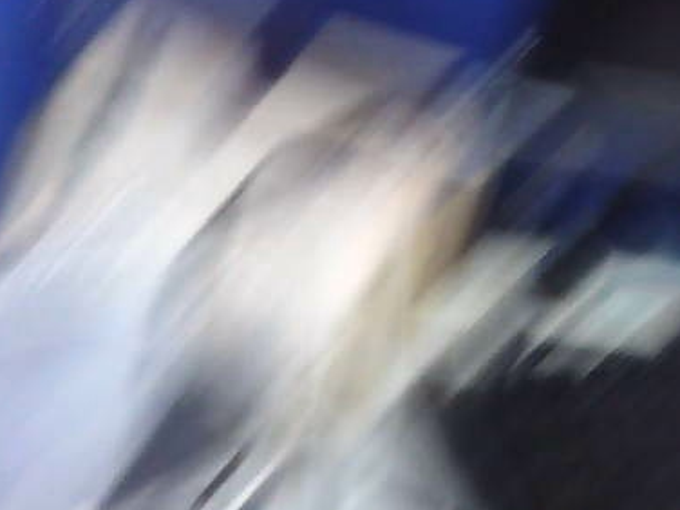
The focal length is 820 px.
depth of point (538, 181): 0.433m
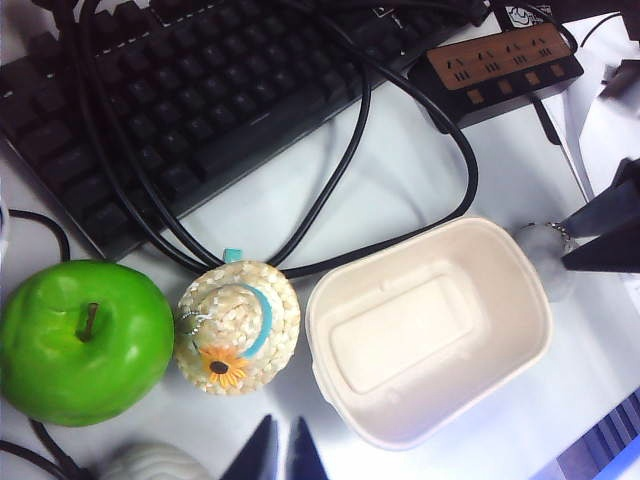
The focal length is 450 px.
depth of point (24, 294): 0.204m
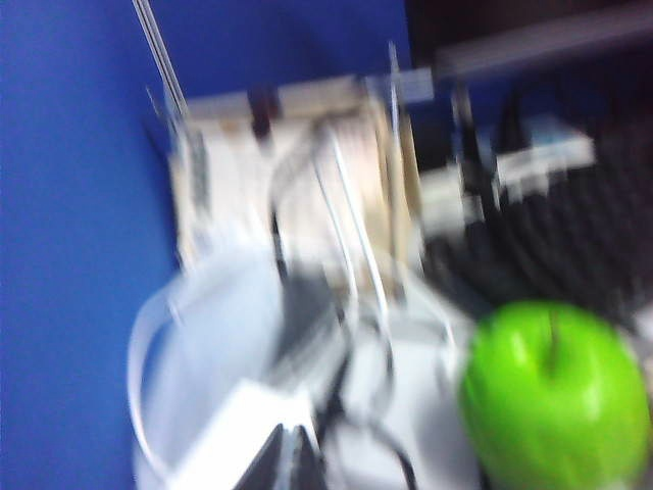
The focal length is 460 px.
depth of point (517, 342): 0.215m
